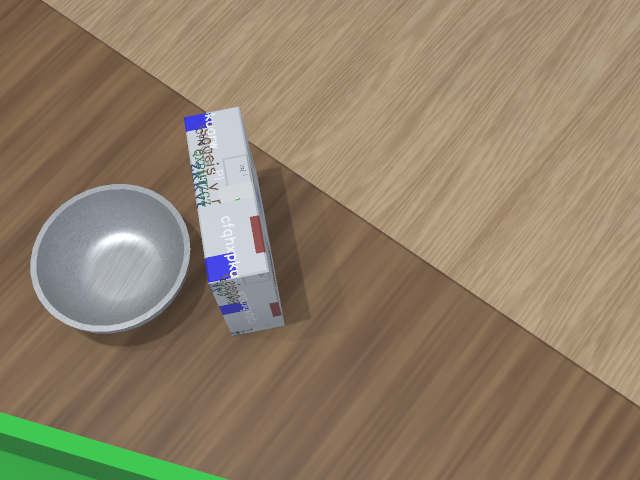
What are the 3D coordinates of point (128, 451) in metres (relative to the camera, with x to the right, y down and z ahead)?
(-0.077, 0.085, 0.370)

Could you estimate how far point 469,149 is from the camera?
4.029 ft

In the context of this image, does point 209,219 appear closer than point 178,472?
No

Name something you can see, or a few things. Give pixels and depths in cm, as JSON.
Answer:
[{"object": "bowl", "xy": [110, 258], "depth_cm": 48.5}]

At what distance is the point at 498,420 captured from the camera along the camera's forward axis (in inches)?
17.35

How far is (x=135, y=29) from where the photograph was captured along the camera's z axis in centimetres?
134.6

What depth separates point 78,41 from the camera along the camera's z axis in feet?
1.808

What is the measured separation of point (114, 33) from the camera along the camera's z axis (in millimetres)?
1346

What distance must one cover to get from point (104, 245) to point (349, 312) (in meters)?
0.135

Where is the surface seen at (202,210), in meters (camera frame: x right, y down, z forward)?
(-0.053, -0.013, 0.417)

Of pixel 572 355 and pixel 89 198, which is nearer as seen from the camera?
pixel 89 198

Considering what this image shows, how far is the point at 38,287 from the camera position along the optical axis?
45.5cm

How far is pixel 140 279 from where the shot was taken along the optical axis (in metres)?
0.479

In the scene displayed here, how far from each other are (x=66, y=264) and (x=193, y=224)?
0.069 metres

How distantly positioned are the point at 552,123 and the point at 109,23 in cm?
65.1

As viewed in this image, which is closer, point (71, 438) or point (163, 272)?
point (71, 438)

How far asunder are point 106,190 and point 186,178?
49 millimetres

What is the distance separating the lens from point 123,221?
1.603 ft
